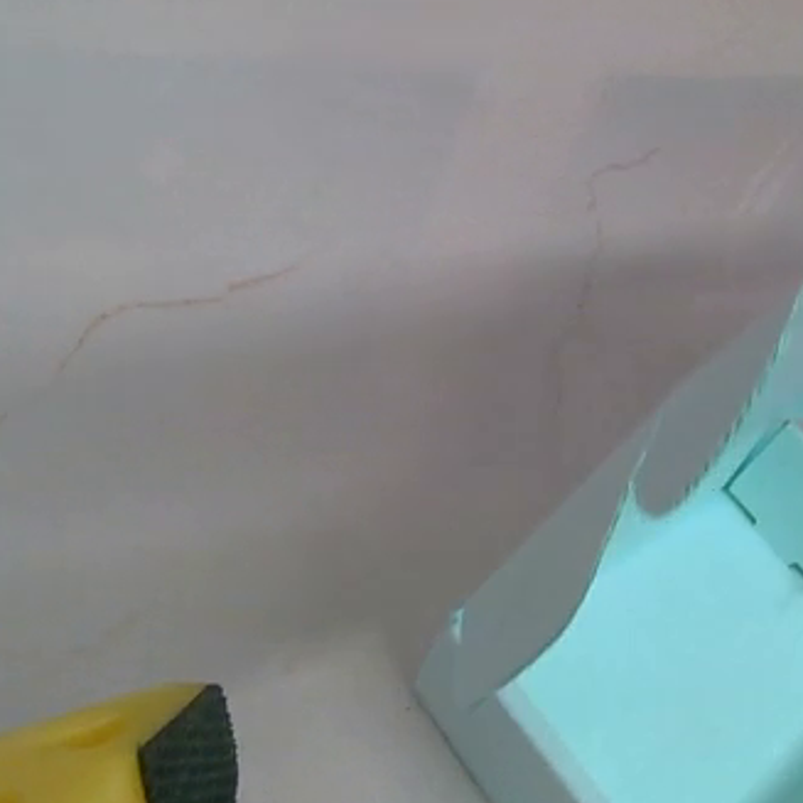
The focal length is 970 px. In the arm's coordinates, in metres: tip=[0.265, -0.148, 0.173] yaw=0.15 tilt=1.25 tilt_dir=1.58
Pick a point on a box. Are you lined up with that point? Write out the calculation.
Box: at (735, 693)
Spot straight below the gripper: below the image
Gap right in the image ~ 0.126 m
Gap up in the image ~ 0.098 m
Image right, in the arm's axes = (cos(yaw), sin(yaw)) = (cos(0.15), sin(0.15)) = (0.989, 0.149)
Image up, in the arm's axes = (-sin(yaw), cos(yaw)) = (-0.149, 0.989)
Move = gap right * image right + gap up * image up = 0.126 * (0.989, 0.149) + 0.098 * (-0.149, 0.989) = (0.110, 0.116) m
New position = tip + move = (0.265, -0.148) + (0.110, 0.116) = (0.375, -0.032) m
Length of the move = sqrt(0.110**2 + 0.116**2) = 0.160 m
Lined up (within 0.02 m)? 0.160 >= 0.02, so no
